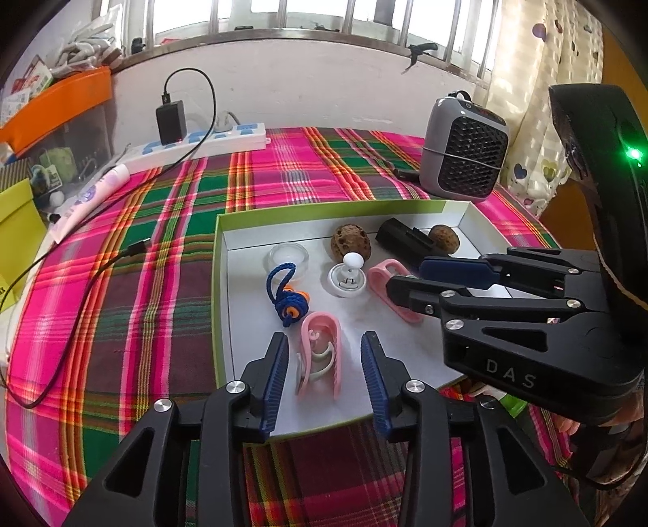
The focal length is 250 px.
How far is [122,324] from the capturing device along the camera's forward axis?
13.5 cm

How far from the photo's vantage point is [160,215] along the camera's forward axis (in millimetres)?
215

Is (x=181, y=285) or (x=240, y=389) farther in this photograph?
(x=181, y=285)

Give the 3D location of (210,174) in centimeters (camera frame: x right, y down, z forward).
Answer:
(-14.3, -12.7, 27.2)

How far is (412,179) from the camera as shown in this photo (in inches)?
11.97

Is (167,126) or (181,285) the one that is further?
(167,126)

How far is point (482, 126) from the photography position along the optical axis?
20.4cm

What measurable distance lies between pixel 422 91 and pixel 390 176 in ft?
1.281

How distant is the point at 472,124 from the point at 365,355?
0.270m

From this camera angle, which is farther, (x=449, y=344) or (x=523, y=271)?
(x=523, y=271)

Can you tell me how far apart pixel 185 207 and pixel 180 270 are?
0.092 metres

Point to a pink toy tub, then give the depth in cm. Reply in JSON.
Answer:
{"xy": [320, 349], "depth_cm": 12.9}

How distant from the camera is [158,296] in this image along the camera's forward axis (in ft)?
0.508

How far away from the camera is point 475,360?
71 millimetres

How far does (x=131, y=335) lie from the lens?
5.13 inches

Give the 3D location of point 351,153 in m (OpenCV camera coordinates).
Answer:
(0.042, -0.189, 0.352)

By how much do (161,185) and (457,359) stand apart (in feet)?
1.127

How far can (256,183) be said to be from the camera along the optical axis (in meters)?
0.261
